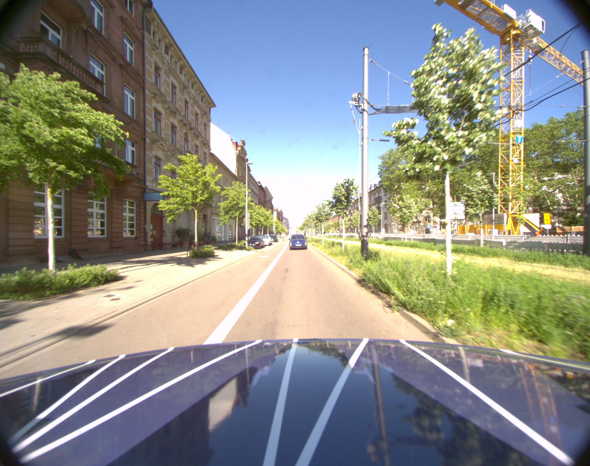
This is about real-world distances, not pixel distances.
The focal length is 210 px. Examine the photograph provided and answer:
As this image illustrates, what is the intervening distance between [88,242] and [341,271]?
14057 mm

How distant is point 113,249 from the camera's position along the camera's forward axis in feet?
42.9

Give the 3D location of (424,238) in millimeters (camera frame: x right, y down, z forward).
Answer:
(13698, 332, 22062)

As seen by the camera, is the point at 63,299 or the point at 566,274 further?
the point at 566,274

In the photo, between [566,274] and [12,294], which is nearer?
[12,294]

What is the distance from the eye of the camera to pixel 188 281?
753 cm

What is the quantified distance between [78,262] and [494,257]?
22.4 metres

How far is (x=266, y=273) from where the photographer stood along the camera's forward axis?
9028 millimetres

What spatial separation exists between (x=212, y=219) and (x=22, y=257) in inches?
788

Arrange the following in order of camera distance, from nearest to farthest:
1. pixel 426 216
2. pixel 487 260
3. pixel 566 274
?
pixel 566 274, pixel 487 260, pixel 426 216

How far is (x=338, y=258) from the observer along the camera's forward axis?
1280cm

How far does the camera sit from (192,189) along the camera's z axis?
483 inches

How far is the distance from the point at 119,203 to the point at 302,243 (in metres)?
14.8

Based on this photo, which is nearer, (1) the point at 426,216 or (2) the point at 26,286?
(2) the point at 26,286

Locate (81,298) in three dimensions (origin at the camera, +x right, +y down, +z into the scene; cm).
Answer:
(-556, 164, 537)

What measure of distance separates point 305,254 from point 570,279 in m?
12.7

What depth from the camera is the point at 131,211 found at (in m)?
15.3

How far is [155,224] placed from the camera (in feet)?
57.0

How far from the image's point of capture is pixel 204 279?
8.14 m

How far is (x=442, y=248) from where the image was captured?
56.2ft

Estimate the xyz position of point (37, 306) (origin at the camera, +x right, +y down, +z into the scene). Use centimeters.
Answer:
(-611, 168, 490)

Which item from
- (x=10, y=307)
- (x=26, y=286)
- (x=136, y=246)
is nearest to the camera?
(x=10, y=307)

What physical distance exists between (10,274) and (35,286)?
14.9 ft
